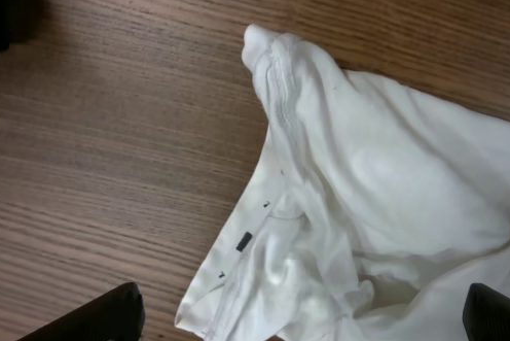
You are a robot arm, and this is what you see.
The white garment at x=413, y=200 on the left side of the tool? no
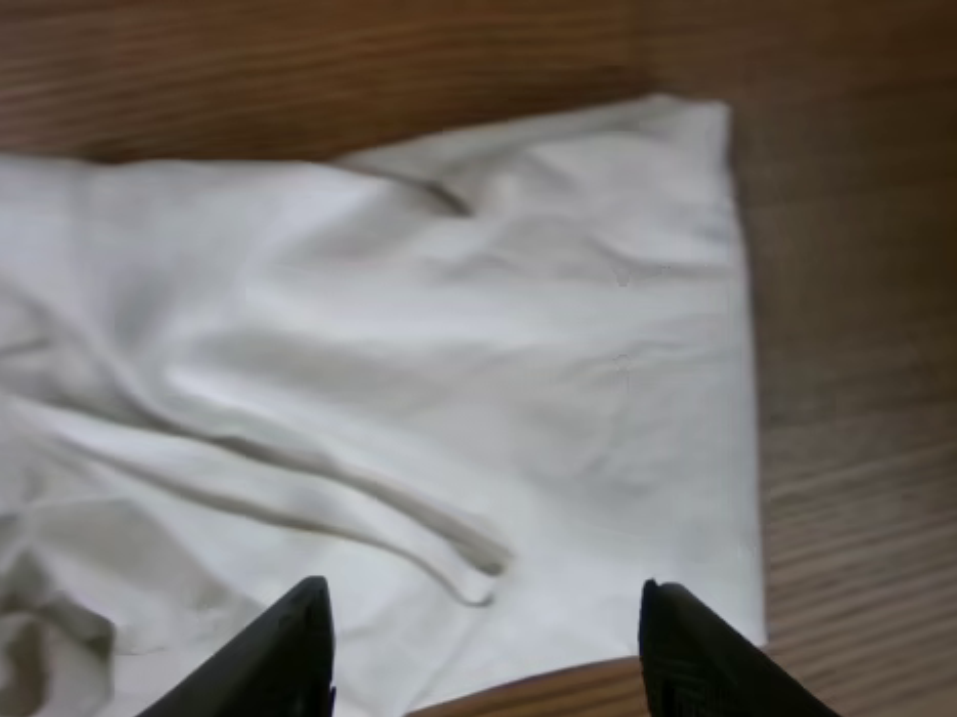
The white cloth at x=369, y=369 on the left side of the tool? yes
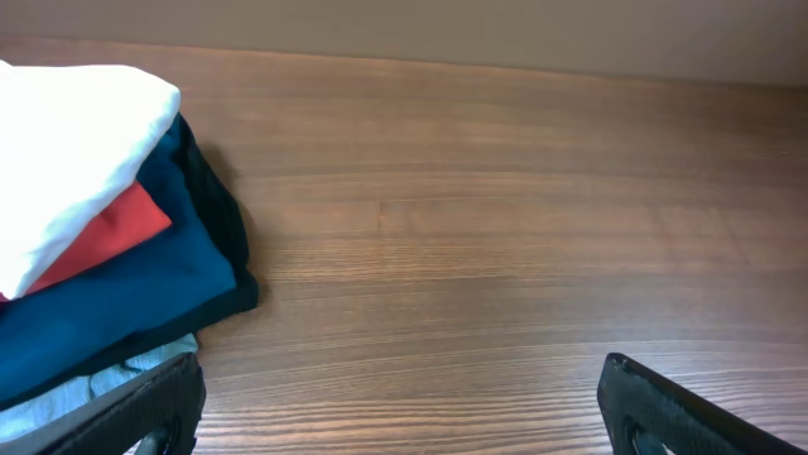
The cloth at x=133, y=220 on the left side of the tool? yes
